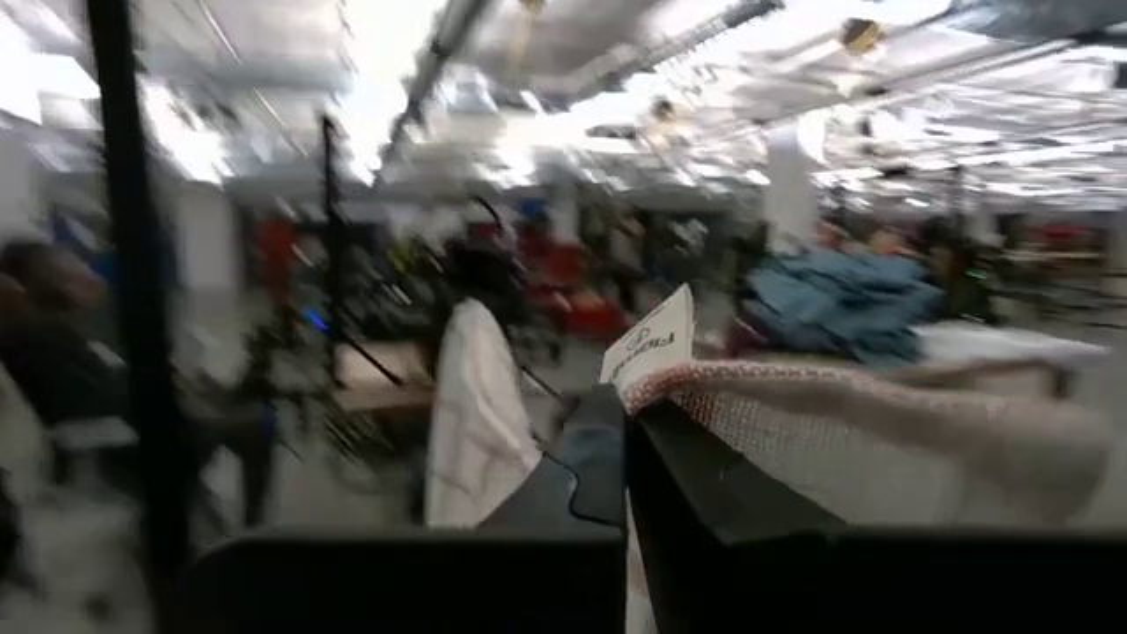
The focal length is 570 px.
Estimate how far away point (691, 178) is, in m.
5.357
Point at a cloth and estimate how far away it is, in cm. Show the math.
Position in the image: (839, 305)
Edge pixels: (833, 352), (849, 256)
Size in pixels = √((849 - 833)² + (352 - 256)²) = 97 px
Actual size ≈ 33.8 cm
Depth = focal length · actual size / size in pixels = 570 · 33.8 / 97 = 198.6 cm
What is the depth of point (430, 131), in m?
5.319
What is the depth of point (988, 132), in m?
4.476
